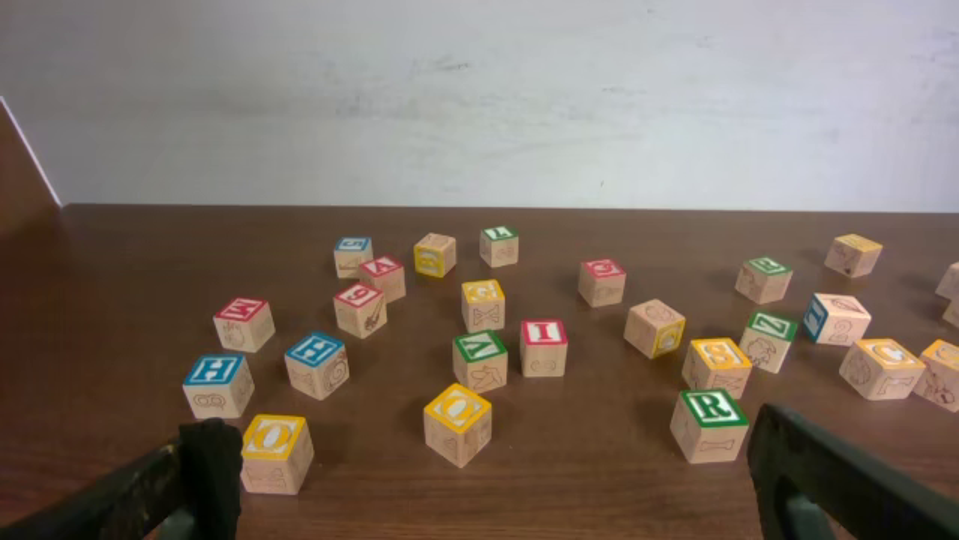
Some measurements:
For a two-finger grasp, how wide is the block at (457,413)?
Something like 1.7 in.
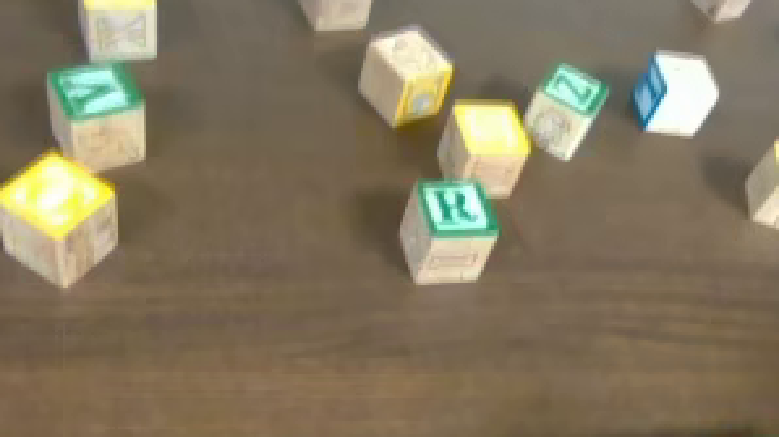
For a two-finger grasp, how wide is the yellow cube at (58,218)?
Something like 1.7 in.
